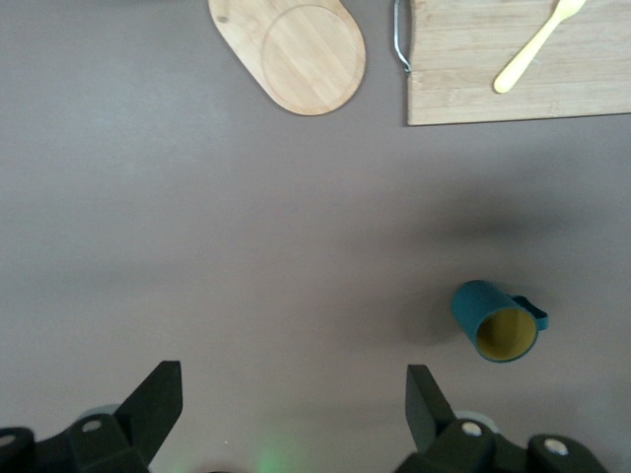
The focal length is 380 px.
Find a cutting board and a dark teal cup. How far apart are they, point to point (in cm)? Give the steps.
Cutting board: at (301, 48), depth ≈ 47.1 cm
Dark teal cup: at (500, 322), depth ≈ 54.0 cm
Gap across the image ≈ 45.1 cm
Depth gap = 54.0 - 47.1 = 6.9 cm
Distance = √(gap across the image² + depth gap²) = √(45.1² + 6.9²) = 45.6 cm
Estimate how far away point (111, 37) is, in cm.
47.3
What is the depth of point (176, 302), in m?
0.568
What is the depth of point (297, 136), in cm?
50.8
